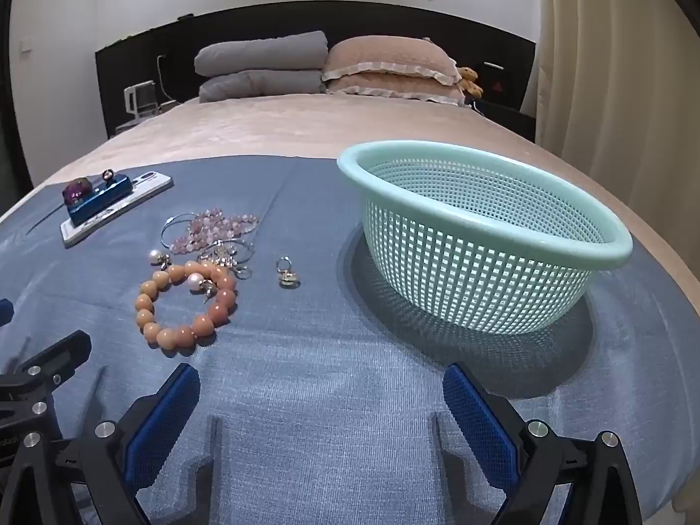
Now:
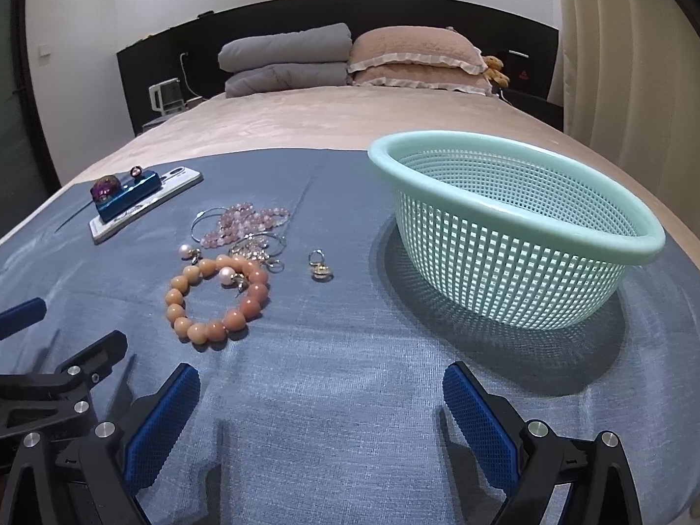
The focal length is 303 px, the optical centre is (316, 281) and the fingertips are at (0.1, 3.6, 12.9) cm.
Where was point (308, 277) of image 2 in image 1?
[276, 283]
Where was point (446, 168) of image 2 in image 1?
[414, 178]
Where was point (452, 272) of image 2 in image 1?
[418, 279]
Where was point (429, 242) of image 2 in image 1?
[395, 250]
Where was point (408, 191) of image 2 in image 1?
[376, 199]
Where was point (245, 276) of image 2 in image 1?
[214, 282]
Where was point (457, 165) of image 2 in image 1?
[425, 174]
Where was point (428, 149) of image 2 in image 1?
[397, 158]
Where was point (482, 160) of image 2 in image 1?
[451, 169]
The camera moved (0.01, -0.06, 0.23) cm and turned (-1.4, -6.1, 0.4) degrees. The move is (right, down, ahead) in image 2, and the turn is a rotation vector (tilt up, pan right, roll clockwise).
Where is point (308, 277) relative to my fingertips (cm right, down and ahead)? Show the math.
In image 1: (276, 283)
Lens distortion: small
With the camera's turn undone = (276, 283) rotated by (1.4, 6.1, -0.4) degrees = (308, 276)
Disparity in y = 276 - 277 = -1 px, too small to triangulate
Estimated depth ~ 19.7 cm
Right of the camera = (x - centre x) * depth / focal length = (308 - 316) * 19.7 / 303 = -0.5 cm
Down from the camera = (y - centre y) * depth / focal length = (277 - 281) * 19.7 / 303 = -0.3 cm
Offset = (right, down, depth) - fingertips = (-0.5, -0.3, 19.7) - (0.1, 3.6, 12.9) = (-0.6, -3.9, 6.8) cm
Would the fingertips close on that exact spot? no
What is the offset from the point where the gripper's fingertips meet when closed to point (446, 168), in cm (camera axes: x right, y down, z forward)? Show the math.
In image 1: (414, 178)
Lens distortion: too large to triangulate
Estimated depth ~ 23.4 cm
Right of the camera ~ 11.3 cm
Down from the camera ~ -9.8 cm
Offset = (right, down, depth) - fingertips = (11.3, -9.8, 23.4) - (0.1, 3.6, 12.9) = (11.2, -13.4, 10.5) cm
Would the fingertips close on that exact spot? no
